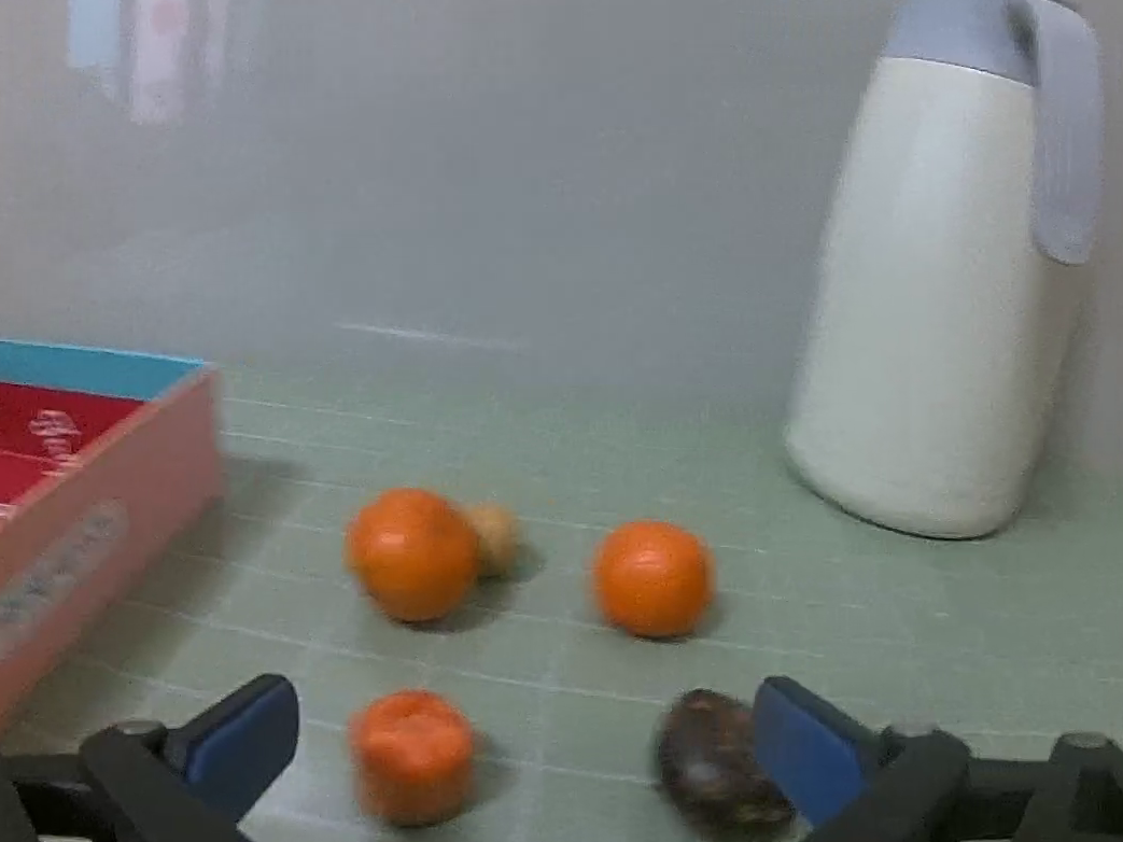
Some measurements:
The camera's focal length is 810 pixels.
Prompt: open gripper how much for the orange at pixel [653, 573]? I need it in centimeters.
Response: I'd put it at 3.9 centimeters.

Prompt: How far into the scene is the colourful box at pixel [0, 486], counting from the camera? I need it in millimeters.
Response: Around 295 millimeters.

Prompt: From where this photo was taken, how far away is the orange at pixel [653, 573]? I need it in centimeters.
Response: 24.6 centimeters.

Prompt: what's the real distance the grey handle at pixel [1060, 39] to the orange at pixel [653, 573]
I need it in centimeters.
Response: Around 24.7 centimeters.

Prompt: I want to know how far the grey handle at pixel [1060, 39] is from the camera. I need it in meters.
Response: It's about 0.210 meters away.

